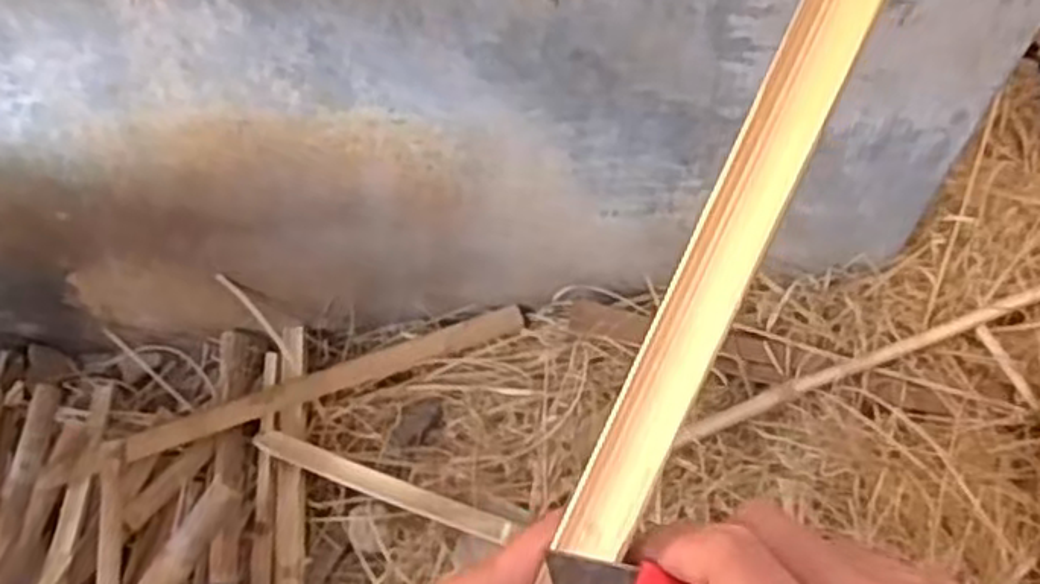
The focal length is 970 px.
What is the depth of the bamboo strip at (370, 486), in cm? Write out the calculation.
Opposite edges: (256, 437), (511, 536)
True span ≈ 28.5 cm
Span in the image = √((511 - 256)² + (536 - 437)²) = 274 px
Distance from the camera = focal length × true span / span in the image = 970 × 28.5 / 274 = 100.9 cm
